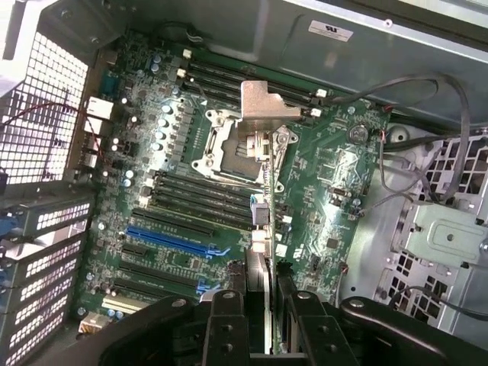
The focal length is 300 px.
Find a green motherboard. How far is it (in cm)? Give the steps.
Position in the image: (171, 228)
Endpoints: (94, 170), (354, 230)
Size in the image = √((354 - 94)² + (230 - 170)²) = 267 px
Real size ≈ 29.2 cm
Distance = focal length · real size / size in the image = 300 · 29.2 / 267 = 32.8 cm
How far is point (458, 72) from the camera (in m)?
0.213
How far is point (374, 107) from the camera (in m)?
0.325
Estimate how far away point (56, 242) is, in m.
0.268
